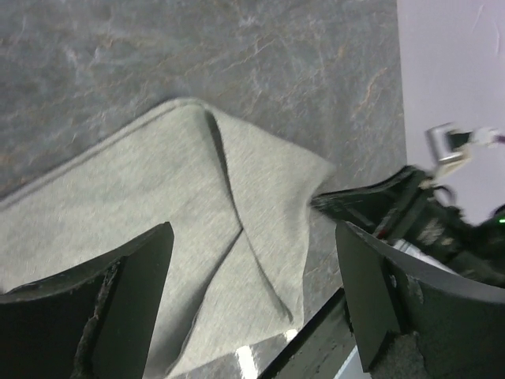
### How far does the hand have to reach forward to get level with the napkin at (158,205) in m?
around 0.078 meters

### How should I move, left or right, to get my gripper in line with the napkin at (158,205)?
left

